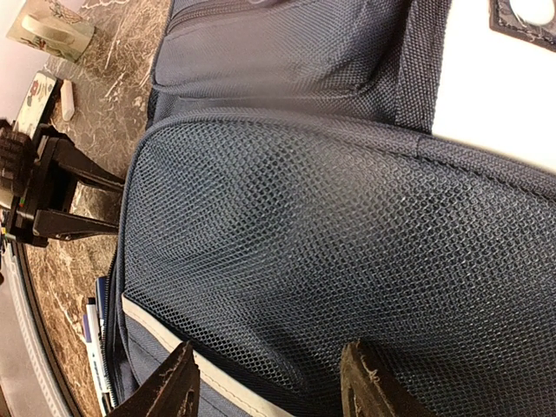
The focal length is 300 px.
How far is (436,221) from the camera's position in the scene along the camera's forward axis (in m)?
0.07

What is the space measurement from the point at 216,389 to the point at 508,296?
0.11 metres

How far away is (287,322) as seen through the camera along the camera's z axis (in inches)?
3.91

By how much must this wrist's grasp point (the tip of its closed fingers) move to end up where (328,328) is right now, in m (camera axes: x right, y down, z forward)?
(0.019, -0.012, -0.001)

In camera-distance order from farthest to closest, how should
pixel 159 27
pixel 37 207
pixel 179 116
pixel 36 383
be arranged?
1. pixel 36 383
2. pixel 159 27
3. pixel 37 207
4. pixel 179 116

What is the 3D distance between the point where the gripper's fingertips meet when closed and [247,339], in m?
0.02

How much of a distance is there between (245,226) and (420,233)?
0.188ft

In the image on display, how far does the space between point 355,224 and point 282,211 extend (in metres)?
0.02

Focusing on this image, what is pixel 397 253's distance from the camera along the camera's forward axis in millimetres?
81

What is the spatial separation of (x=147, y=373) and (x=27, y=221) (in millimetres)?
163

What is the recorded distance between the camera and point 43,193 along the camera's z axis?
18.9 cm

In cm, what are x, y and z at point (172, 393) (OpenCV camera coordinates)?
(-2.7, 5.1, 6.8)

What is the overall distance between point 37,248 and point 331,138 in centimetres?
45.8

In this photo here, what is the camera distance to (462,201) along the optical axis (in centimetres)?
7.1

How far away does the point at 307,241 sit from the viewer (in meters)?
0.09

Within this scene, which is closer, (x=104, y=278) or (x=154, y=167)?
(x=154, y=167)

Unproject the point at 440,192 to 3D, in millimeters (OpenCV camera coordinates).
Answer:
(48, -5, 74)

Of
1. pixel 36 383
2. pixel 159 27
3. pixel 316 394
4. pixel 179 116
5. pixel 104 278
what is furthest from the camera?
pixel 36 383

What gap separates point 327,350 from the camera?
0.302 feet

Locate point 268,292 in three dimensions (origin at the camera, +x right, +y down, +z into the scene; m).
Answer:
(0.000, 0.029, 0.102)

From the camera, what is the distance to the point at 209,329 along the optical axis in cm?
11.5

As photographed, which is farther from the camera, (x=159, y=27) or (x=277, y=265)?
(x=159, y=27)

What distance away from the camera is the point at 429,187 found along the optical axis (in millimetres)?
76

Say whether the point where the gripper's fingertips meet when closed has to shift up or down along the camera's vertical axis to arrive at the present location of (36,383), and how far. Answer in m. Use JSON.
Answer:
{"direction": "down", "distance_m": 0.239}

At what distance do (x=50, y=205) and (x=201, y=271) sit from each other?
0.20 meters

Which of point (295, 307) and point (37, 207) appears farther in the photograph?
point (37, 207)

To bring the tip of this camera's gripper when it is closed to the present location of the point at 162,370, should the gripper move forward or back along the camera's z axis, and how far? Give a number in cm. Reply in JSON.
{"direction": "back", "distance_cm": 2.0}
